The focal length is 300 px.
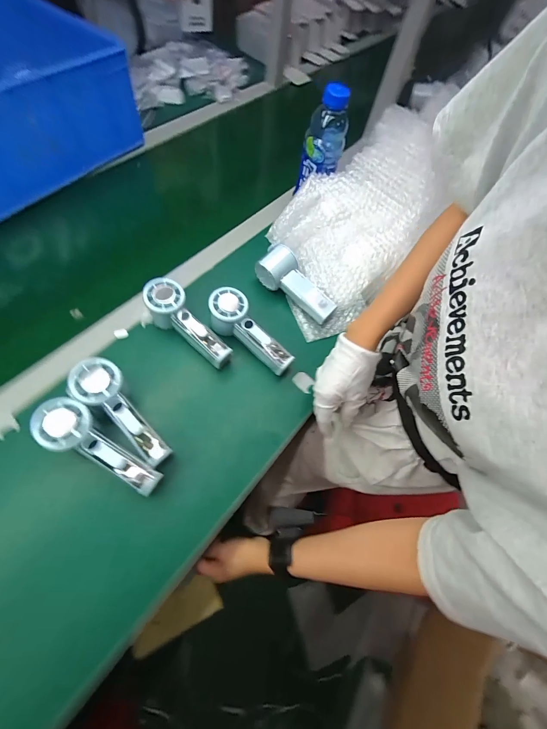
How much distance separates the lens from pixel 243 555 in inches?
16.23

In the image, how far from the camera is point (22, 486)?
1.524ft

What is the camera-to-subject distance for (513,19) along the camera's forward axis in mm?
994

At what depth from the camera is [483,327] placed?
0.21 m

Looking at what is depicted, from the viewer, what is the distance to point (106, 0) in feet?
2.43

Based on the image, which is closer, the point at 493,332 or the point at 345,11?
the point at 493,332

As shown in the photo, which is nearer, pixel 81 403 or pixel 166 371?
pixel 81 403

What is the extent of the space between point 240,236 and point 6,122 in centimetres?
48.8

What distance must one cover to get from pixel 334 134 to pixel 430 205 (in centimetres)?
21.3

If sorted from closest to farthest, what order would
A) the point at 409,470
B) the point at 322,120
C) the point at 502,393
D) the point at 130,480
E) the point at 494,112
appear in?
the point at 502,393 → the point at 494,112 → the point at 130,480 → the point at 409,470 → the point at 322,120

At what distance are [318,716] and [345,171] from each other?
136.5 cm

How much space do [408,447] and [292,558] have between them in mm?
205

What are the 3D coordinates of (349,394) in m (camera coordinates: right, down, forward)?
(0.095, 0.038, 0.377)

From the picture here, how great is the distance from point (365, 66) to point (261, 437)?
4.886 ft

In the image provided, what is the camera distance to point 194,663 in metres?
0.88

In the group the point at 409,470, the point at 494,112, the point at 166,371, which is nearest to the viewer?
the point at 494,112

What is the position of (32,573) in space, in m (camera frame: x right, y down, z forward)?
(-0.313, 0.272, 0.395)

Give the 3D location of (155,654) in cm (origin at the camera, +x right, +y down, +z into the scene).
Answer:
(-33.0, 81.5, 85.5)

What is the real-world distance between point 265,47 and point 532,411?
50.01 inches

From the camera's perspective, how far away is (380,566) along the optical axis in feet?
1.07

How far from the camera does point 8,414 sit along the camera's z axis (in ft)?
1.31

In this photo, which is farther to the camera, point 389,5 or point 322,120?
point 389,5

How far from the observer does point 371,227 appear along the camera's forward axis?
1.753 ft
